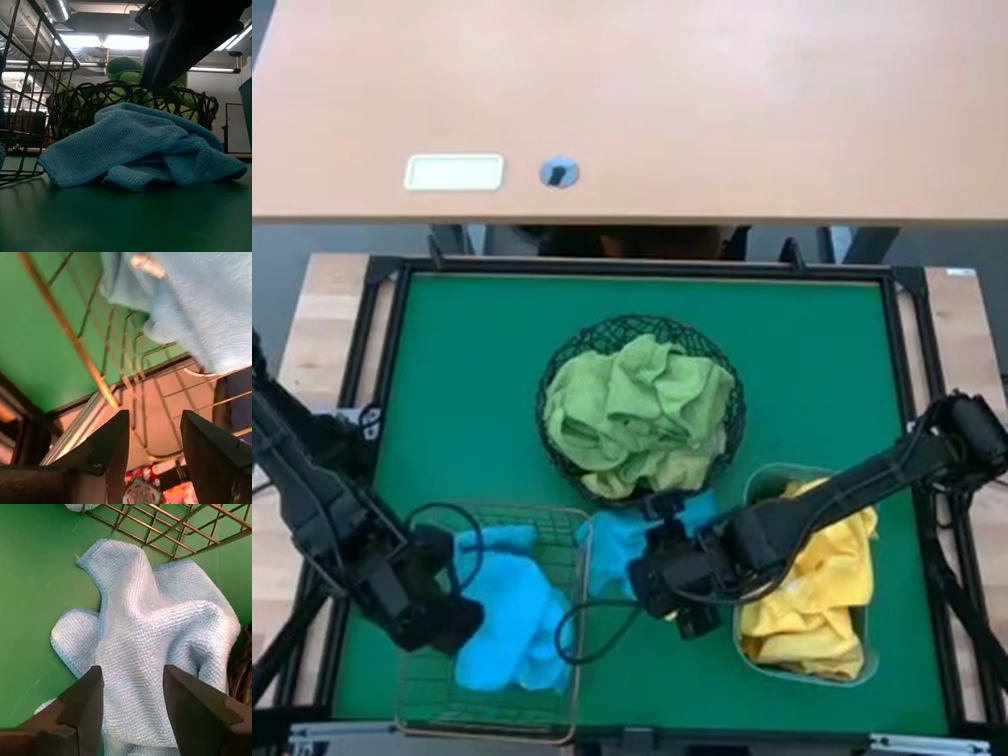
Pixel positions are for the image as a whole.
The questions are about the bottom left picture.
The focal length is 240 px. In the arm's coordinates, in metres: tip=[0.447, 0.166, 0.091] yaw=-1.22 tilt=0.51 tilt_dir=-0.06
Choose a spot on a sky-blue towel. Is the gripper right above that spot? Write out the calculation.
Sky-blue towel: at (150, 633)
Spot straight below the gripper: (107, 676)
Gap right in the image ~ 0.025 m
Gap up in the image ~ 0.027 m
Image right, in the arm's axes = (cos(yaw), sin(yaw)) = (cos(-1.22), sin(-1.22)) = (0.344, -0.939)
Image up, in the arm's axes = (-sin(yaw), cos(yaw)) = (0.939, 0.344)
Move = gap right * image right + gap up * image up = 0.025 * (0.344, -0.939) + 0.027 * (0.939, 0.344) = (0.034, -0.014) m
New position = tip + move = (0.447, 0.166) + (0.034, -0.014) = (0.481, 0.152) m
Length of the move = sqrt(0.034**2 + (-0.014)**2) = 0.037 m
Lined up (within 0.02 m)? 0.037 >= 0.02, so no
